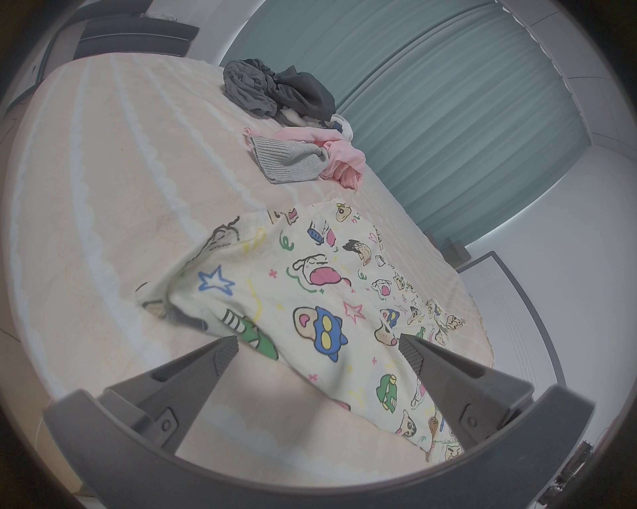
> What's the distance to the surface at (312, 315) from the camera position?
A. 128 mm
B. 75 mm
A.
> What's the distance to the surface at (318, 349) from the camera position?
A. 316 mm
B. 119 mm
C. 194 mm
B.
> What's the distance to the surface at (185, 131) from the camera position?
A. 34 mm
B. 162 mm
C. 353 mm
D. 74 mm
B.
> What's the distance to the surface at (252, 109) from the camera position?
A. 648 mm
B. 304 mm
B.
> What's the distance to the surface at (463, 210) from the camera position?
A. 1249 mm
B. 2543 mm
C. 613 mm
A.
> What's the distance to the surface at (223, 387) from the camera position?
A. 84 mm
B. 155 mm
A.
